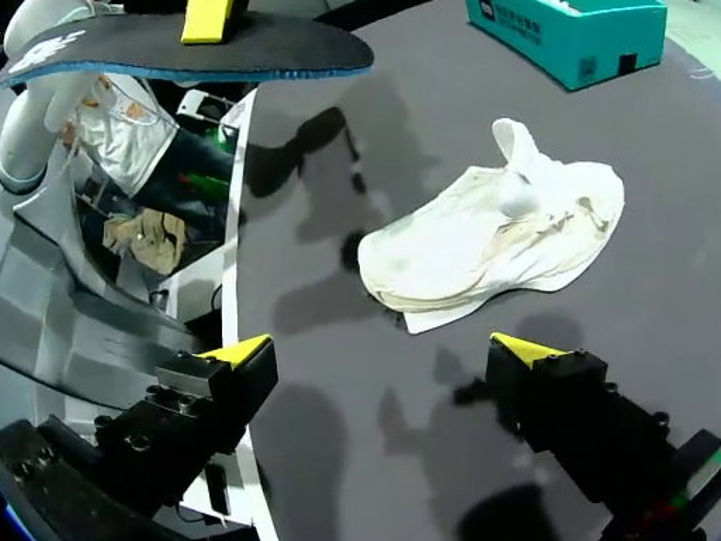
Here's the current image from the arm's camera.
The shoe @ <491, 245> is at a depth of 20.3 cm.
Relative to the camera, the insole @ <180, 47> sits at a depth of 9.3 cm.
The depth of the point at <499, 224> is 19.4 cm.
The insole @ <180, 47> and the shoe @ <491, 245> are 23.2 cm apart.
Of the point at <356, 3> and the point at <477, 339>, the lower depth value goes to the point at <477, 339>.
How much farther the point at <612, 350> is than the point at <200, 65> from the camera: 11.6 cm.
